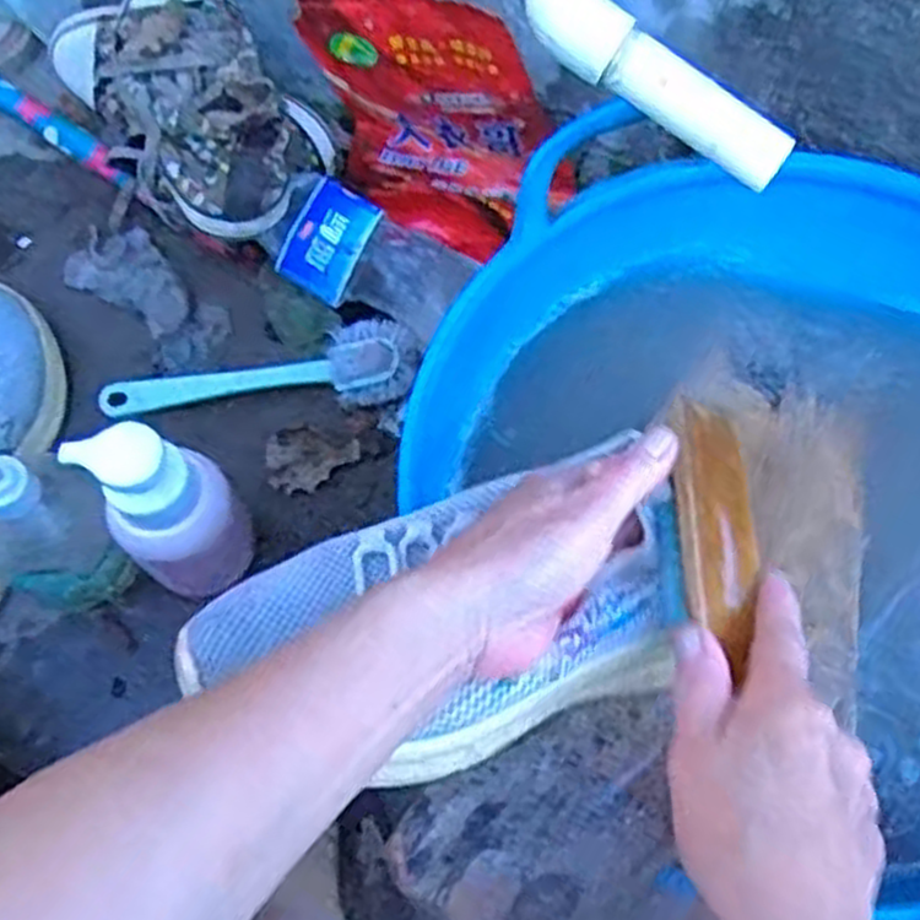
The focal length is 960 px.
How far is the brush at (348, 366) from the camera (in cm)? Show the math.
Edge pixels: (110, 419), (417, 344)
Actual size parallel to the image plane ~ 21.6 cm
Apparent size = sqrt((417 - 110)**2 + (419 - 344)**2) = 316 px
Distance from the camera = focal length * actual size / apparent size = 960 * 21.6 / 316 = 65.6 cm
